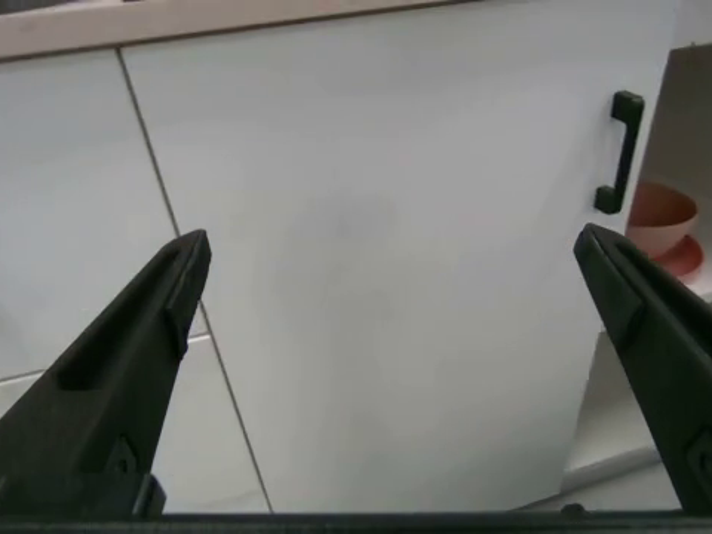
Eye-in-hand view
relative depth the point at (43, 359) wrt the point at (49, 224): 0.05 m.
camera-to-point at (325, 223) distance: 0.36 m.
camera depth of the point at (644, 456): 0.82 m.
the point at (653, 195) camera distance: 0.65 m.
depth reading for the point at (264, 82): 0.30 m.
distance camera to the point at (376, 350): 0.44 m.
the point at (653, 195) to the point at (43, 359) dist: 0.72 m.
